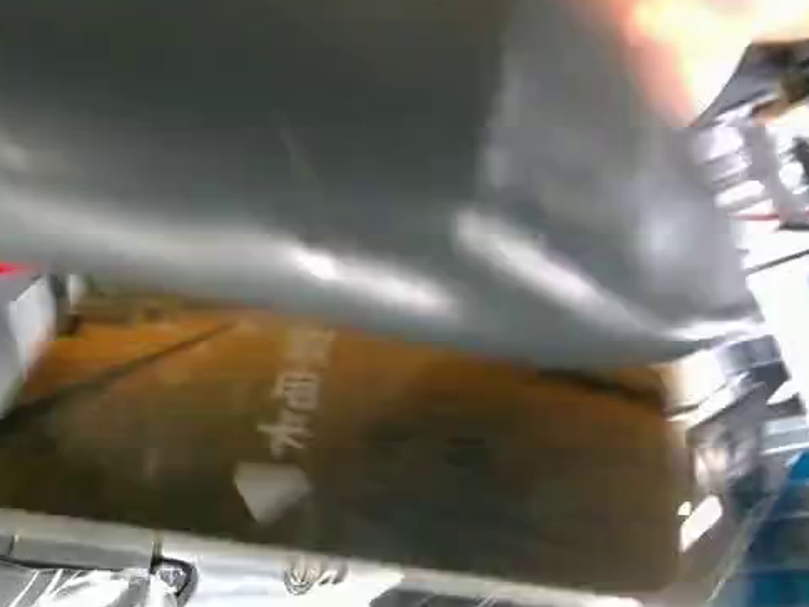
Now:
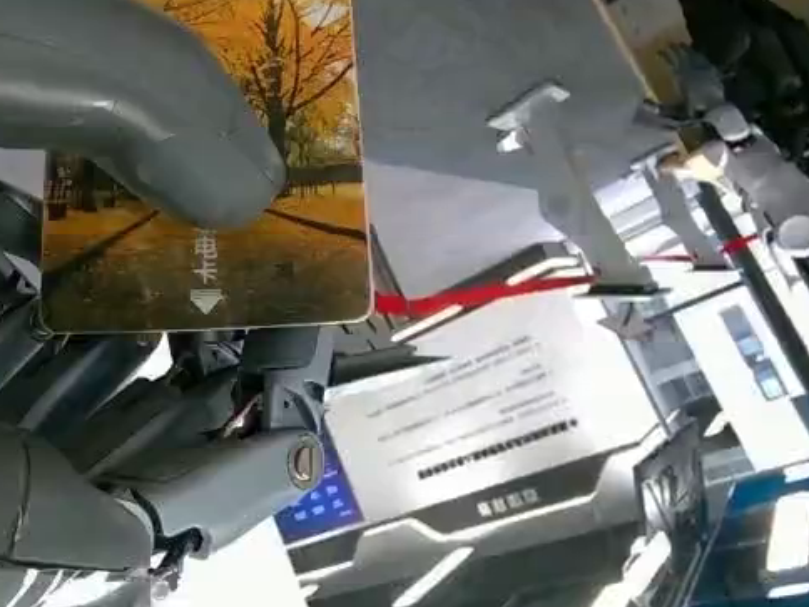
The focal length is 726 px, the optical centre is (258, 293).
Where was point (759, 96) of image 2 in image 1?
out of view
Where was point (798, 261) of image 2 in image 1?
out of view
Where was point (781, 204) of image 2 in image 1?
out of view
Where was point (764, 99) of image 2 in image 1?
out of view
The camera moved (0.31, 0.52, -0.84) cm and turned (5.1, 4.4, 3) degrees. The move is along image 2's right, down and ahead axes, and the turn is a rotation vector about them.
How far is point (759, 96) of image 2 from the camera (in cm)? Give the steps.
Match in image 1: out of view, so can't triangulate
Depth ≈ 158.8 cm
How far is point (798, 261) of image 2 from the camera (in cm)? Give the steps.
Match in image 1: out of view, so can't triangulate
Depth ≈ 142.7 cm
